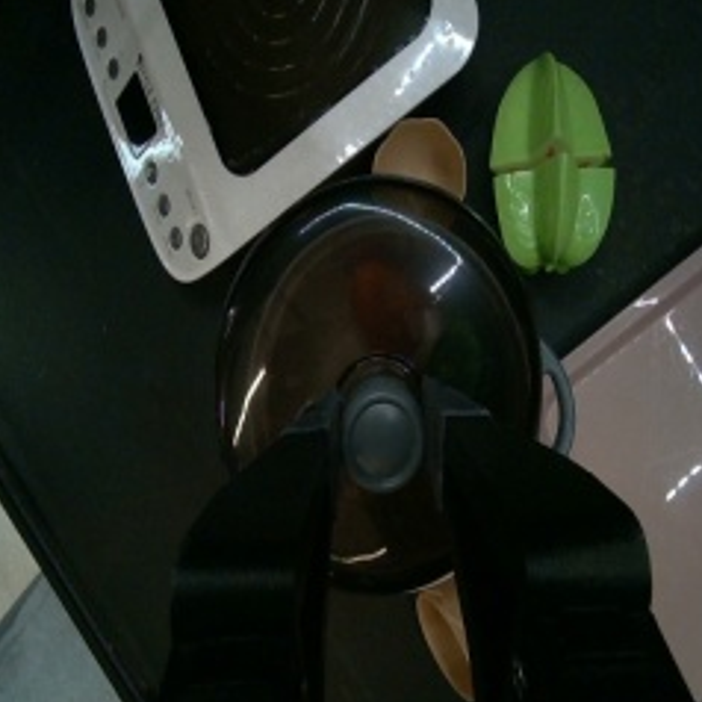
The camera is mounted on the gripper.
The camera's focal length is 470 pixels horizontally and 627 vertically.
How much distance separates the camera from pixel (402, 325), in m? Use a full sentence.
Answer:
Measured from the camera, pixel (402, 325) is 0.138m away.
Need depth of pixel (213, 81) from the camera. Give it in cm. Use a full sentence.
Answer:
From the lens, pixel (213, 81) is about 23.5cm away.
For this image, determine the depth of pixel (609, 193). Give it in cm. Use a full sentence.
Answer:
The depth of pixel (609, 193) is 19.7cm.
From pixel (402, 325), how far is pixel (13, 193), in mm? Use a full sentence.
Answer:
The Euclidean distance from pixel (402, 325) to pixel (13, 193) measures 297mm.
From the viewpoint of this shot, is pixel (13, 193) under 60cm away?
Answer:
yes
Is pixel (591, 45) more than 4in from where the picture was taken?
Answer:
yes
